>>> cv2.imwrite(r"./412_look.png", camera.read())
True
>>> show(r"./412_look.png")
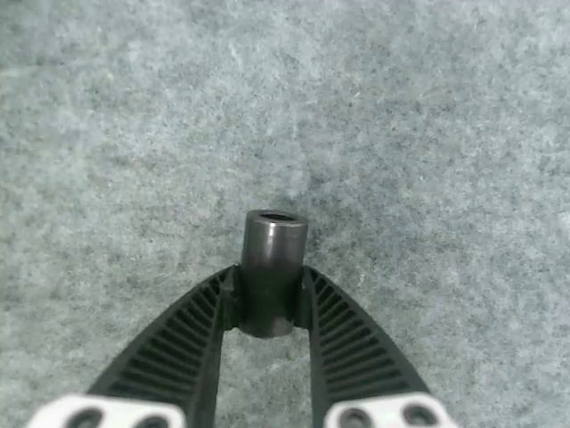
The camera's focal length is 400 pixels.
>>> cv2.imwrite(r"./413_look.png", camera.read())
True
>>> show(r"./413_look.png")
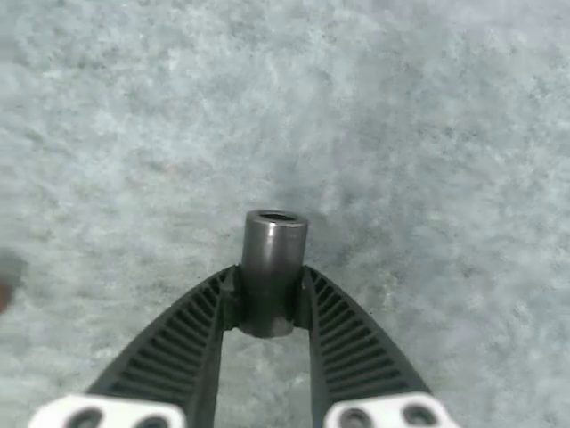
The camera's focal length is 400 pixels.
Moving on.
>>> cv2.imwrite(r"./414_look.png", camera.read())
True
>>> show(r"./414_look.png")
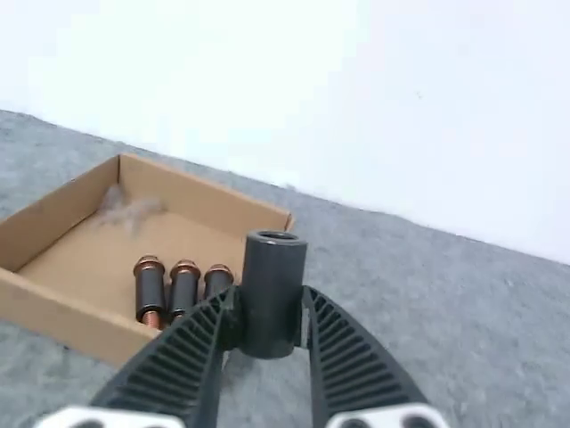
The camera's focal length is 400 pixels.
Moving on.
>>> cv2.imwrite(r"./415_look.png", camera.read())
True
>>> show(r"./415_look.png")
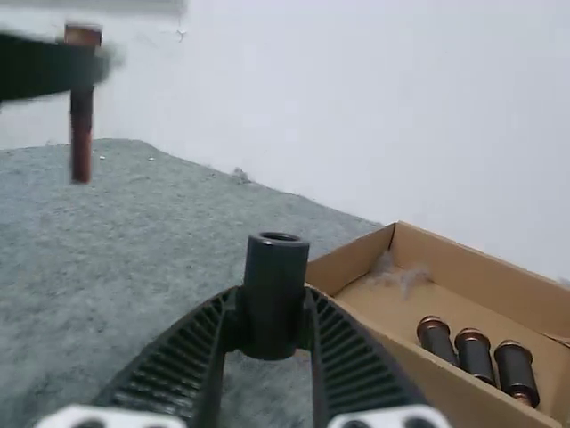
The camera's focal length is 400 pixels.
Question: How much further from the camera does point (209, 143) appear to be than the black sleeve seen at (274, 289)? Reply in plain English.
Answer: Roughly 53.8 centimeters.

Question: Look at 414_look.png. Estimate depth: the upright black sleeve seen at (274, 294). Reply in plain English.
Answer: I'd estimate 12.0 centimeters.

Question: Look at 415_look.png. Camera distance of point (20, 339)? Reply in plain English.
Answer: About 24.0 centimeters from the camera.

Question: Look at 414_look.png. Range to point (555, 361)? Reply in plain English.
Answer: 39.8 centimeters or so.

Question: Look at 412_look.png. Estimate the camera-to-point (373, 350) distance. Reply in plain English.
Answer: It's roughly 9.3 centimeters from the lens.

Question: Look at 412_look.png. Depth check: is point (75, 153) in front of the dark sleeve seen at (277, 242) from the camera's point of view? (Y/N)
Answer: N.

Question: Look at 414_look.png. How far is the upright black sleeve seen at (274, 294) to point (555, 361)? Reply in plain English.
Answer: I'd say 40.2 centimeters.

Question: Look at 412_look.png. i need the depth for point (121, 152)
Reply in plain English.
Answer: Estimated at 14.9 centimeters.

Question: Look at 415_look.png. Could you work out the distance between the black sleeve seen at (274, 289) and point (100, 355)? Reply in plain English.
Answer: roughly 17.6 centimeters

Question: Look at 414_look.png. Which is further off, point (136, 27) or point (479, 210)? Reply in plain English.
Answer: It would be point (479, 210).

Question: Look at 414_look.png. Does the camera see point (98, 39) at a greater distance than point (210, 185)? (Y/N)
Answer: Y.

